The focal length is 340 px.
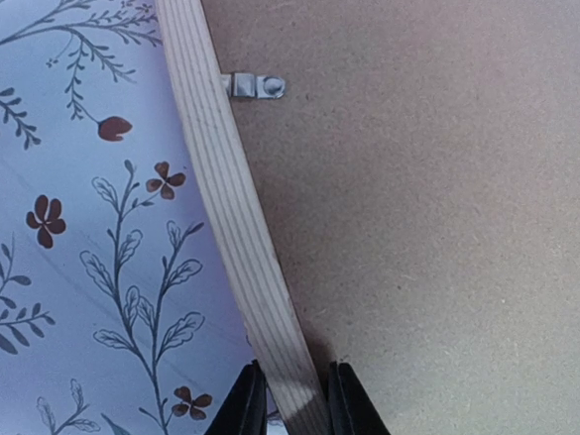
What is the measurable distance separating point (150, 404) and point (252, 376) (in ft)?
0.151

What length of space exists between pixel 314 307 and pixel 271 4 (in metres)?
0.105

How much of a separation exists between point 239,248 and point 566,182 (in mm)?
150

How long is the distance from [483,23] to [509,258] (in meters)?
0.104

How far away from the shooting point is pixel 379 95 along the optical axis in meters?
0.107

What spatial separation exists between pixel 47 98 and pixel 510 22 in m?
0.203

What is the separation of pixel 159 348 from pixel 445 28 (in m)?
0.161

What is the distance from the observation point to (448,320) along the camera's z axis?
10.7 centimetres

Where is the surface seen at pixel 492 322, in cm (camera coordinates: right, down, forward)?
(7.7, 4.1, 11.0)

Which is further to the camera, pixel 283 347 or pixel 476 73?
pixel 476 73

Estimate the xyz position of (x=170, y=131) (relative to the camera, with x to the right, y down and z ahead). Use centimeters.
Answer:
(-3.9, -2.8, 10.4)

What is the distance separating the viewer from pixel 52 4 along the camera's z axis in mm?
95

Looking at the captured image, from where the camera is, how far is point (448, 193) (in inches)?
4.28

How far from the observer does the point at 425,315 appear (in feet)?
0.349

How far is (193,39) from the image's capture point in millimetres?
88

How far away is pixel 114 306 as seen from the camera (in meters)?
0.098

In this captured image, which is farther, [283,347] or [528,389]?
[528,389]

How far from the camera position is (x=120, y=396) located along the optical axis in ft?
0.315

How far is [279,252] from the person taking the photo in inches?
3.99

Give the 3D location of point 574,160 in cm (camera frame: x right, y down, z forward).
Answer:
(14.2, -2.8, 12.5)
